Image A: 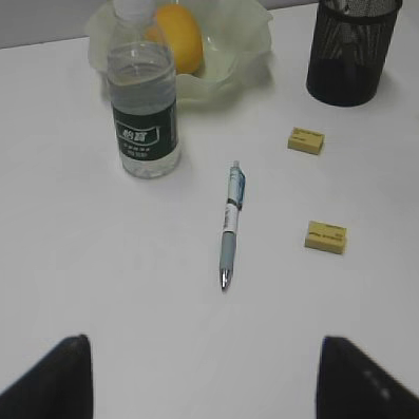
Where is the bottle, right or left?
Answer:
left
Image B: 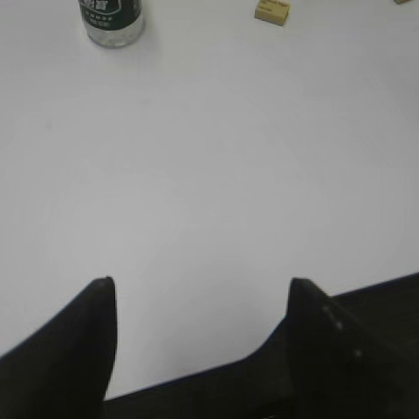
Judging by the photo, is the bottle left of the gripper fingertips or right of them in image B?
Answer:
left
